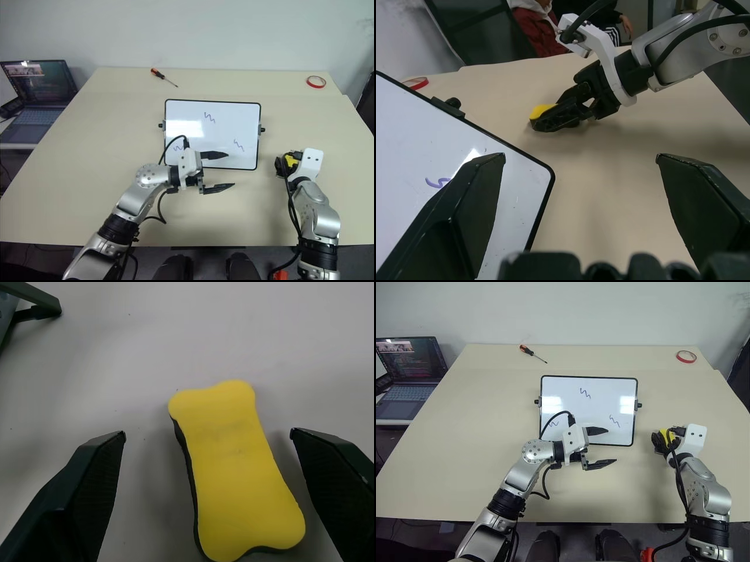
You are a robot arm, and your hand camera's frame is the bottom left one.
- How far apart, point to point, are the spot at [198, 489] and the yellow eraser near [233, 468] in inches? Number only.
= 0.6
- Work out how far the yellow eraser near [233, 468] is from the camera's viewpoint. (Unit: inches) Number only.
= 3.6
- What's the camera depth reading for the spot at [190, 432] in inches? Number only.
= 4.0
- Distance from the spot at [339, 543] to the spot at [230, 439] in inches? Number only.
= 1.8
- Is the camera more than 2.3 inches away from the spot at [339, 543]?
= yep
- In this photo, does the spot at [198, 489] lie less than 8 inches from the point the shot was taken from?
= yep
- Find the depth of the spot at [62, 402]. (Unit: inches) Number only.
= 5.4
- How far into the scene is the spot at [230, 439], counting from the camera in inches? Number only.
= 3.9
